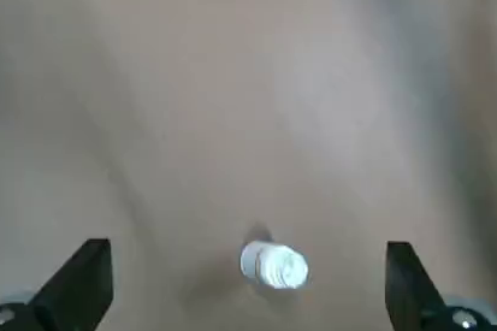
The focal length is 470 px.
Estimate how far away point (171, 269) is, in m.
0.37
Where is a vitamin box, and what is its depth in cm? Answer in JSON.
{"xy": [274, 266], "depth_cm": 37.4}
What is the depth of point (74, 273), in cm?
11.7
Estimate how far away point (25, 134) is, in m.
0.31
